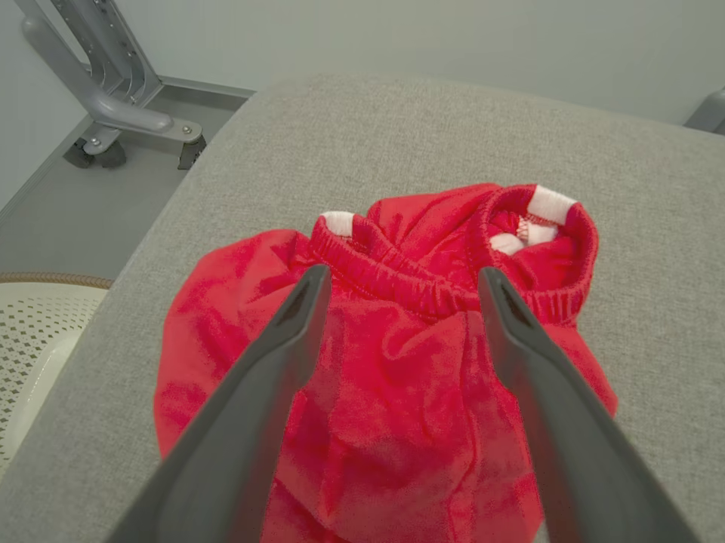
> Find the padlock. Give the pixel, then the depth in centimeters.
This image doesn't seem to have a padlock in it.
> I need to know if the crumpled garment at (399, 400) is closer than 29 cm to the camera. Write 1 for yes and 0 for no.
1
